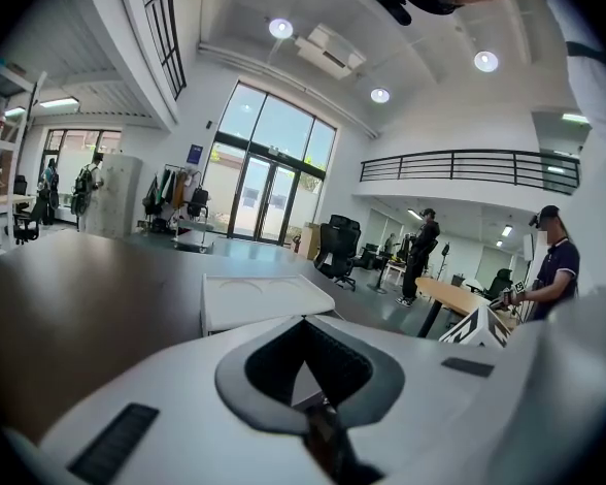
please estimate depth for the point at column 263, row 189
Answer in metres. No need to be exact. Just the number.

4.4

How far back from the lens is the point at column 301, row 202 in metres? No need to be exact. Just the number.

5.0

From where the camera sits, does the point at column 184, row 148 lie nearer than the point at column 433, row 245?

no

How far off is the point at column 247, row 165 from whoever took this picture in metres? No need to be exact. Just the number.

4.0

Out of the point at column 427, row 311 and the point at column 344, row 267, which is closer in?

point at column 344, row 267

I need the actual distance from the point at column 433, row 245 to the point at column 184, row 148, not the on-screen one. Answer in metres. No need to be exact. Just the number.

5.7

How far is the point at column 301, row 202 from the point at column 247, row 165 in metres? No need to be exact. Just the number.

2.0

